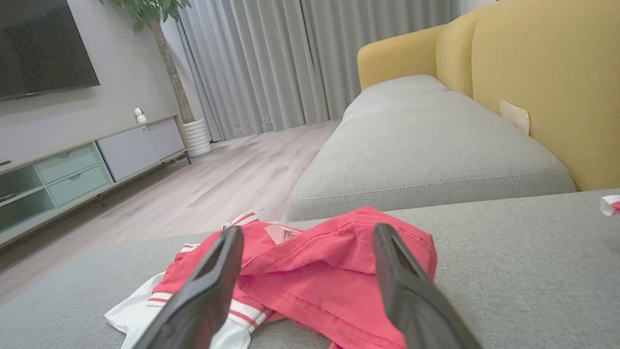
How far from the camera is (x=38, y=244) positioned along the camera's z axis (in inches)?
74.31

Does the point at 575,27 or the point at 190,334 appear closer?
the point at 190,334

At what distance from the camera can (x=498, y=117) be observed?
0.914 meters

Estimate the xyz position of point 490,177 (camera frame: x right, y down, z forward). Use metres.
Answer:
(0.326, 0.006, 0.585)

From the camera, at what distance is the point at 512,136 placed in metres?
0.714

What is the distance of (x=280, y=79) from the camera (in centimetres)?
391.6

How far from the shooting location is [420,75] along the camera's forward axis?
2.552m

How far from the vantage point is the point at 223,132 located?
428.7 cm

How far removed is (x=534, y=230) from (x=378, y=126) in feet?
2.385

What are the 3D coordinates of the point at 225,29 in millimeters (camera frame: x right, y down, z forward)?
(-982, -1672, 3865)

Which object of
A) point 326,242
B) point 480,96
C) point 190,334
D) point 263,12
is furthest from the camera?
point 263,12

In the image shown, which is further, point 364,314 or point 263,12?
point 263,12

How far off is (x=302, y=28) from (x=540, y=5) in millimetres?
3220

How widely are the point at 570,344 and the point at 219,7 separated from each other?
14.102ft

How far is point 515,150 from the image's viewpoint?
2.084 feet

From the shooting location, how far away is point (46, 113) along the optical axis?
233.3 cm

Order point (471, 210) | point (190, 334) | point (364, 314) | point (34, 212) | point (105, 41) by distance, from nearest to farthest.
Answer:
1. point (190, 334)
2. point (364, 314)
3. point (471, 210)
4. point (34, 212)
5. point (105, 41)

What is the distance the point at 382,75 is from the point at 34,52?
259.8 cm

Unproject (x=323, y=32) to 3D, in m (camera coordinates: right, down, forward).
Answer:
(0.146, -1.529, 3.662)

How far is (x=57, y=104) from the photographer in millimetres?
2430

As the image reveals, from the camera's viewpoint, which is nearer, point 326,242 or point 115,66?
point 326,242

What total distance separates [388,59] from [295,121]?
5.062 ft

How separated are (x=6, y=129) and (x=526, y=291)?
2.848m
